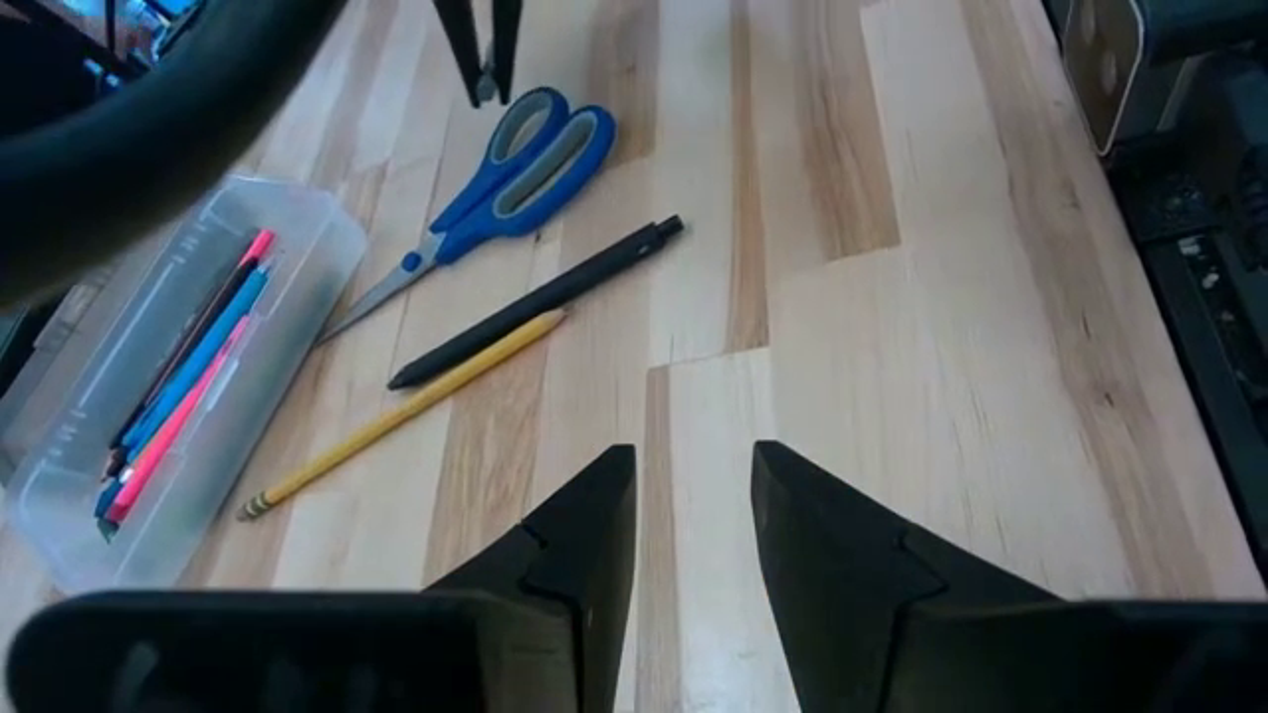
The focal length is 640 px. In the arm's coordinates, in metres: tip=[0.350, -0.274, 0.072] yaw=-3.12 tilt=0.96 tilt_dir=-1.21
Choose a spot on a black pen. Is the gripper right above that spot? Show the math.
Black pen: pixel (648, 238)
Where the gripper would land: (806, 569)
Error right in the image: about -0.040 m
Error up in the image: about 0.124 m
Image right, in the arm's axes = (cos(yaw), sin(yaw)) = (cos(-3.12), sin(-3.12)) = (-1.000, -0.022)
Image up, in the arm's axes = (-sin(yaw), cos(yaw)) = (0.022, -1.000)
Move = error right * image right + error up * image up = -0.040 * (-1.000, -0.022) + 0.124 * (0.022, -1.000) = (0.043, -0.123) m
Goal = tip + move = (0.350, -0.274) + (0.043, -0.123) = (0.393, -0.397) m
Distance to move = sqrt(0.043^2 + (-0.123)^2) = 0.130 m
Lined up (within 0.02 m)? 0.130 >= 0.02, so no
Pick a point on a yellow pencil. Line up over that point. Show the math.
Yellow pencil: pixel (543, 323)
Where the gripper would land: (806, 569)
Error right in the image: about -0.088 m
Error up in the image: about 0.101 m
Image right, in the arm's axes = (cos(yaw), sin(yaw)) = (cos(-3.12), sin(-3.12)) = (-1.000, -0.022)
Image up, in the arm's axes = (-sin(yaw), cos(yaw)) = (0.022, -1.000)
Move = error right * image right + error up * image up = -0.088 * (-1.000, -0.022) + 0.101 * (0.022, -1.000) = (0.090, -0.099) m
Goal = tip + move = (0.350, -0.274) + (0.090, -0.099) = (0.440, -0.373) m
Distance to move = sqrt(0.090^2 + (-0.099)^2) = 0.134 m
Already lined up (within 0.02 m)? 0.134 >= 0.02, so no
